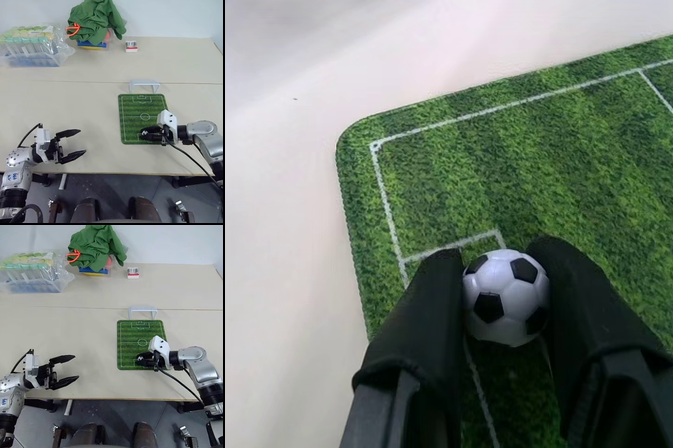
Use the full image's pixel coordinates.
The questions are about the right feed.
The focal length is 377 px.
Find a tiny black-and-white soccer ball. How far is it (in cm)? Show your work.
Position in the image: (504, 296)
Endpoints: (506, 249), (506, 344)
Span in the image = 344 − 249 = 95 px
Real span ≈ 2.1 cm
Distance = focal length × real span / span in the image = 377 × 2.1 / 95 = 8.3 cm
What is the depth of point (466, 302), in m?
0.082
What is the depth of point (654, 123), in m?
0.129
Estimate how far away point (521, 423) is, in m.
0.086
